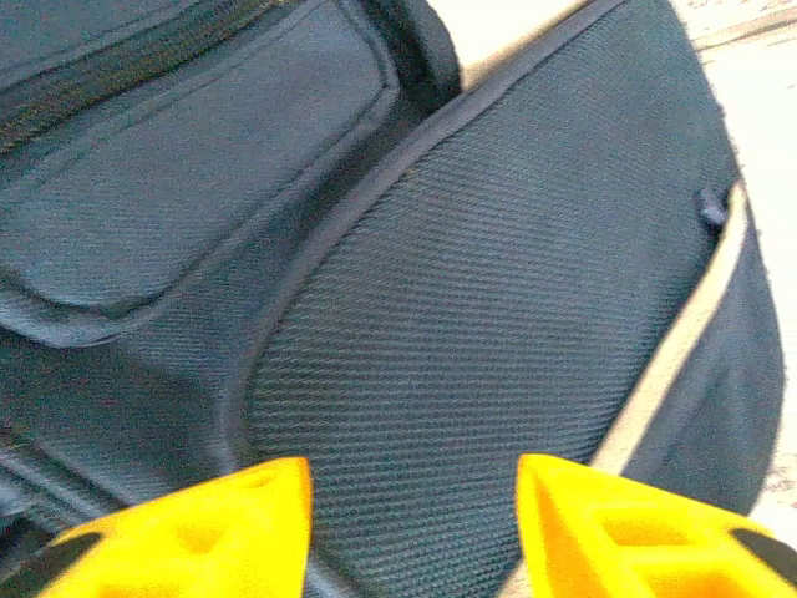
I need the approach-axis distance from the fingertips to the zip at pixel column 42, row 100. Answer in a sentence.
Moving straight along its axis, the tool tip reaches the level of the zip at pixel column 42, row 100 after 29 mm.
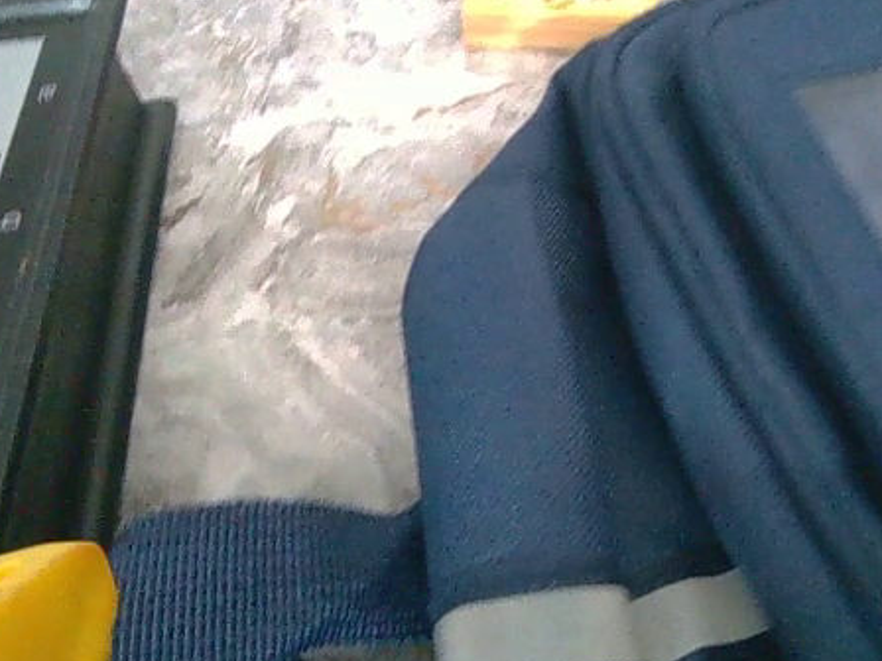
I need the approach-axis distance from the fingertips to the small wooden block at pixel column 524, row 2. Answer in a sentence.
Moving straight along its axis, the tool tip reaches the level of the small wooden block at pixel column 524, row 2 after 187 mm.
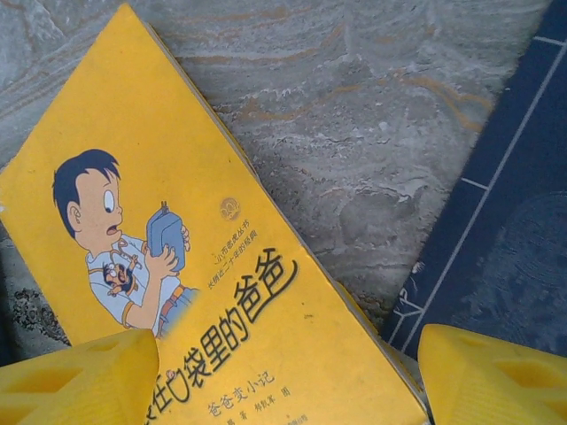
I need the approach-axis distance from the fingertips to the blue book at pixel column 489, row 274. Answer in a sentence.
Moving straight along its axis, the tool tip reaches the level of the blue book at pixel column 489, row 274 after 29 mm.
